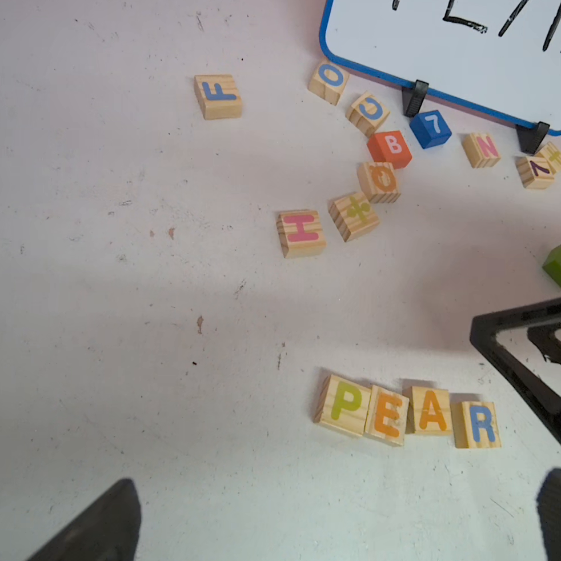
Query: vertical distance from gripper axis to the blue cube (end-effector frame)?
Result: up: 46 millimetres
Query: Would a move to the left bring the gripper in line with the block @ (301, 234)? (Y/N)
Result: Y
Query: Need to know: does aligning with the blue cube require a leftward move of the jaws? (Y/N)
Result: N
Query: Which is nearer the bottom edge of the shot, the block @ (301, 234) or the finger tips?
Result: the finger tips
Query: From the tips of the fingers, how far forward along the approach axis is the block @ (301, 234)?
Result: 201 millimetres
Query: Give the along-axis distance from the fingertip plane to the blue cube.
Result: 327 millimetres
